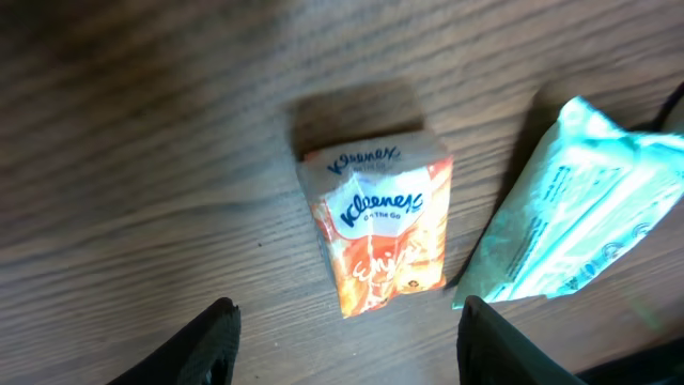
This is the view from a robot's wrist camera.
The span of the orange packet from edge to edge is 2 in.
Relative to the camera, the orange packet sits at a depth of 4 in.
